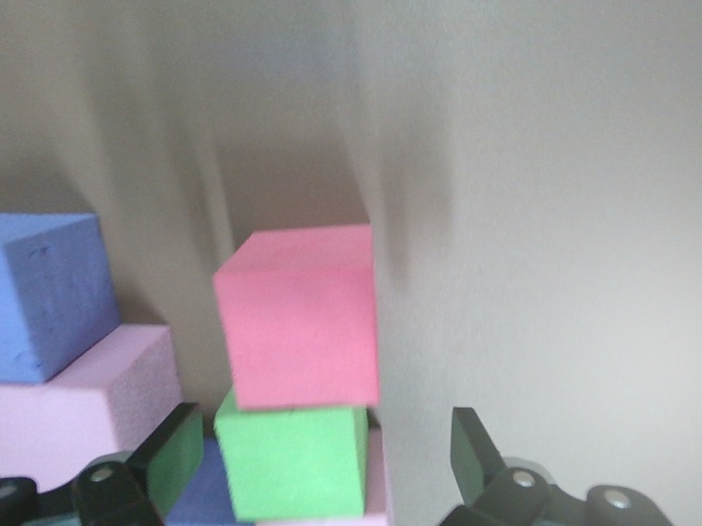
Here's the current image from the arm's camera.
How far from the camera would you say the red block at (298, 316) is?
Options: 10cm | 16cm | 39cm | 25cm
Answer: 16cm
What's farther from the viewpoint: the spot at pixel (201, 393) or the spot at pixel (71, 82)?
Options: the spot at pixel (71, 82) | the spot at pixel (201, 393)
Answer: the spot at pixel (201, 393)
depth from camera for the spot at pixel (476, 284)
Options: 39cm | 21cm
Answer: 21cm
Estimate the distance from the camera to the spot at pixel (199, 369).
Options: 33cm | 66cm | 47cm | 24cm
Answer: 24cm
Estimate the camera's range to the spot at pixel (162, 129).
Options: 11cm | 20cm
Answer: 20cm
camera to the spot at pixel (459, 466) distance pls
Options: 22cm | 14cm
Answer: 14cm
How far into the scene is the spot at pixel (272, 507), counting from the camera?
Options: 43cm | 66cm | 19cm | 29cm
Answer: 19cm
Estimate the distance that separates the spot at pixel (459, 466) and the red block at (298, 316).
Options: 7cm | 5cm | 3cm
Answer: 7cm
